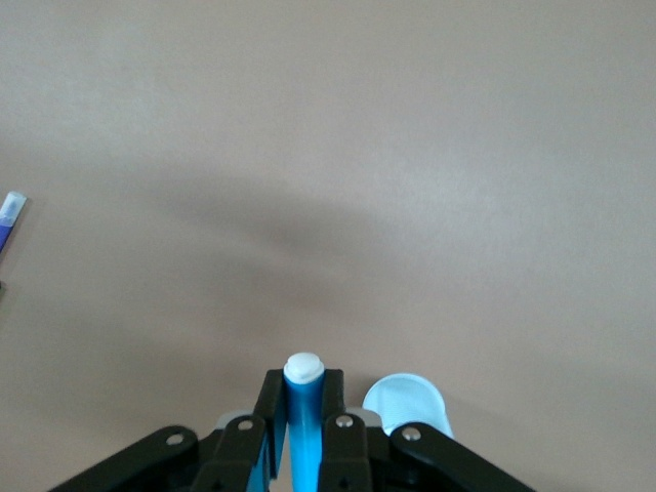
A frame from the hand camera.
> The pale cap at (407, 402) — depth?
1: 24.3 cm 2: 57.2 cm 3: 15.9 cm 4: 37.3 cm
4
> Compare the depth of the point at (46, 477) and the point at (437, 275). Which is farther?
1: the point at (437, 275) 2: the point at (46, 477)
2
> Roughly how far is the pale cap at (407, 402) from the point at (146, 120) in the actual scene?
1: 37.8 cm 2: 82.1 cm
1
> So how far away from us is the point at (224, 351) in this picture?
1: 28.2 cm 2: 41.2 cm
2
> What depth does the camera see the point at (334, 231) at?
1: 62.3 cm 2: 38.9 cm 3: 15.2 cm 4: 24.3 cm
2
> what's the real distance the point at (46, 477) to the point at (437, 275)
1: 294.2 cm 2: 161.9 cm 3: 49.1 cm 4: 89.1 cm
3
